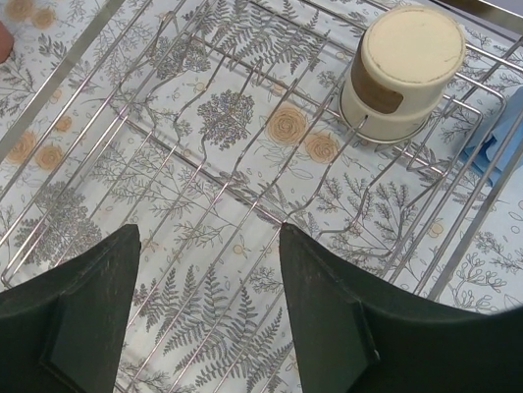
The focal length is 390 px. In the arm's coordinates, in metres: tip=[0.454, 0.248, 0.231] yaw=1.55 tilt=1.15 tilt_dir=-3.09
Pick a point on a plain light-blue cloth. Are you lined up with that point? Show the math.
Plain light-blue cloth: at (488, 154)
Going straight down, the gripper lands at: (251, 266)
Error right in the image ≈ 0.191 m
Error up in the image ≈ 0.081 m
Image right, in the arm's axes = (cos(yaw), sin(yaw)) = (cos(1.55), sin(1.55)) = (0.021, 1.000)
Image up, in the arm's axes = (-sin(yaw), cos(yaw)) = (-1.000, 0.021)
Move = error right · image right + error up · image up = 0.191 · (0.021, 1.000) + 0.081 · (-1.000, 0.021) = (-0.077, 0.193) m
Target = tip + move = (0.454, 0.248) + (-0.077, 0.193) = (0.377, 0.441) m
Distance to move = √((-0.077)² + 0.193²) = 0.208 m
Lined up (within 0.02 m)? 0.208 ≥ 0.02, so no
